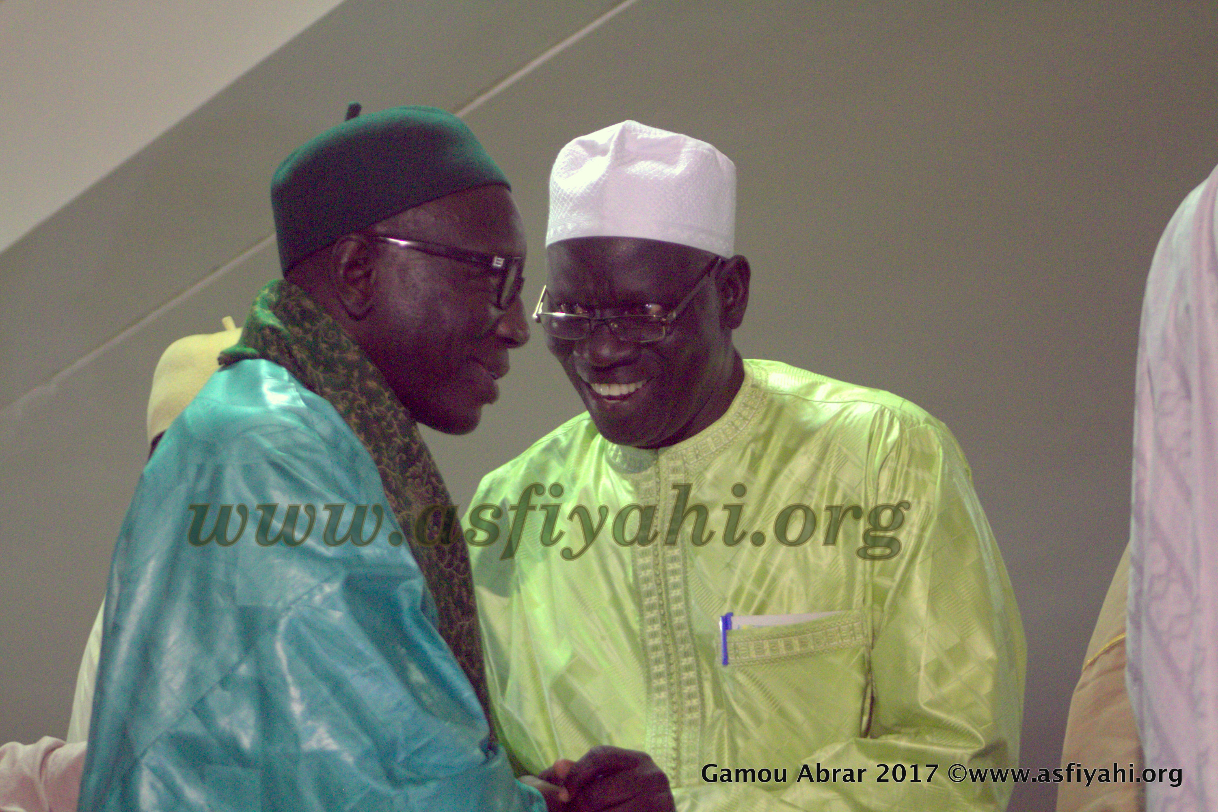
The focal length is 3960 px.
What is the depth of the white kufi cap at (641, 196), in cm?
358.0
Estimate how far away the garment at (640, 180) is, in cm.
358.0
